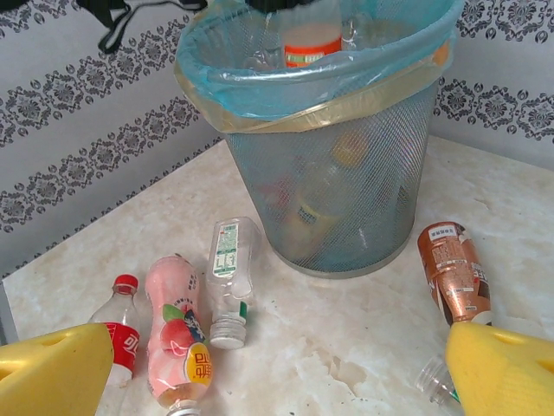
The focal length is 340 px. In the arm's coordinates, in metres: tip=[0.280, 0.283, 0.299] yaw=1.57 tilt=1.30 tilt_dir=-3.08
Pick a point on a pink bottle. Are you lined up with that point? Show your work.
Pink bottle: pixel (179, 363)
Going straight down, the gripper lands: below the picture
Gap right in the picture: about -0.144 m
Gap up in the picture: about 0.104 m
Picture right, in the arm's axes = (cos(yaw), sin(yaw)) = (cos(1.57), sin(1.57)) = (0.001, 1.000)
Picture up, in the arm's axes = (-sin(yaw), cos(yaw)) = (-1.000, 0.001)
Move = gap right * picture right + gap up * picture up = -0.144 * (0.001, 1.000) + 0.104 * (-1.000, 0.001) = (-0.104, -0.144) m
Goal = tip + move = (0.280, 0.283) + (-0.104, -0.144) = (0.176, 0.139) m
Length of the move = sqrt((-0.104)^2 + (-0.144)^2) = 0.178 m
Lined up (within 0.02 m)? 0.178 >= 0.02, so no
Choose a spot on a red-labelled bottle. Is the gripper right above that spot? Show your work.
Red-labelled bottle: pixel (118, 312)
Going straight down, the gripper lands: below the picture
Gap right in the picture: about -0.246 m
Gap up in the picture: about 0.181 m
Picture right, in the arm's axes = (cos(yaw), sin(yaw)) = (cos(1.57), sin(1.57)) = (0.001, 1.000)
Picture up, in the arm's axes = (-sin(yaw), cos(yaw)) = (-1.000, 0.001)
Move = gap right * picture right + gap up * picture up = -0.246 * (0.001, 1.000) + 0.181 * (-1.000, 0.001) = (-0.181, -0.246) m
Goal = tip + move = (0.280, 0.283) + (-0.181, -0.246) = (0.099, 0.037) m
Length of the move = sqrt((-0.181)^2 + (-0.246)^2) = 0.305 m
Lined up (within 0.02 m)? 0.305 >= 0.02, so no
